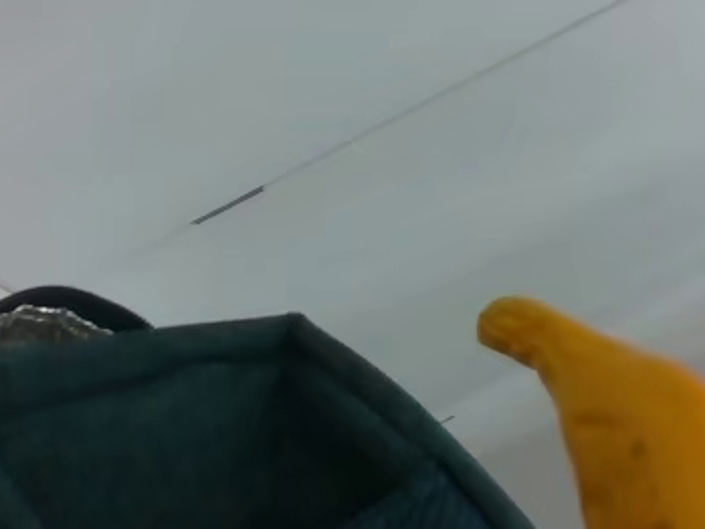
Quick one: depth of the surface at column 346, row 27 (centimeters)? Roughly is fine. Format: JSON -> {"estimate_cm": 55}
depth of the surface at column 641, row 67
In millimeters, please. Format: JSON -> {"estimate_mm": 707}
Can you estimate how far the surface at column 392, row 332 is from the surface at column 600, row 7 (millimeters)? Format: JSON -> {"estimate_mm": 409}
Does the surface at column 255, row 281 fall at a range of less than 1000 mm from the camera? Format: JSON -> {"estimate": true}
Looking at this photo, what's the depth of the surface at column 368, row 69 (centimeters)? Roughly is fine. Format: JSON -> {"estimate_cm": 59}
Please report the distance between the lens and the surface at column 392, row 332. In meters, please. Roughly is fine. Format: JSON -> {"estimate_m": 0.98}
